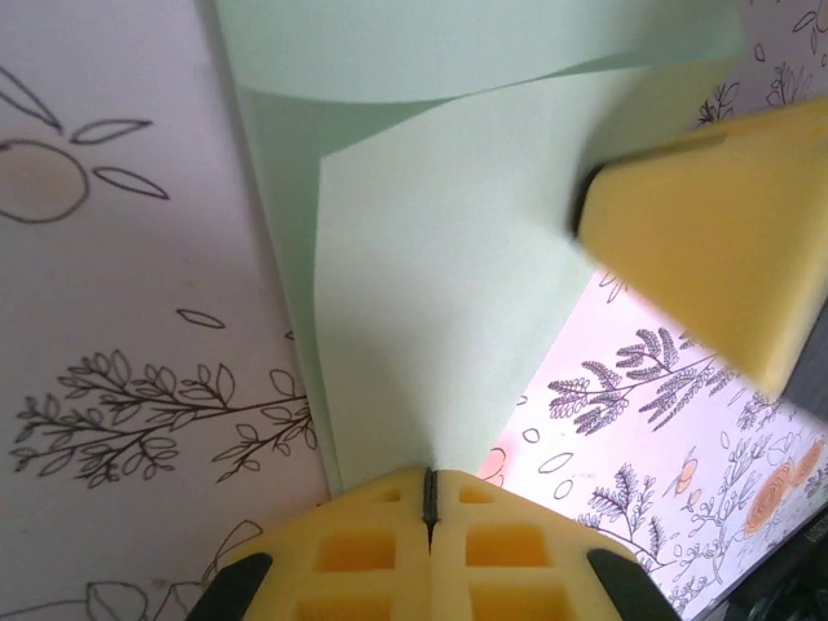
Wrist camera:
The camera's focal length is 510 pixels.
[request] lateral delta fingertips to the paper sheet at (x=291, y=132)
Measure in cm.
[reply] left 1.7 cm
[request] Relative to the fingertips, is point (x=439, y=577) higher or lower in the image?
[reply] lower
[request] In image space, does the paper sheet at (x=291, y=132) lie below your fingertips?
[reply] no
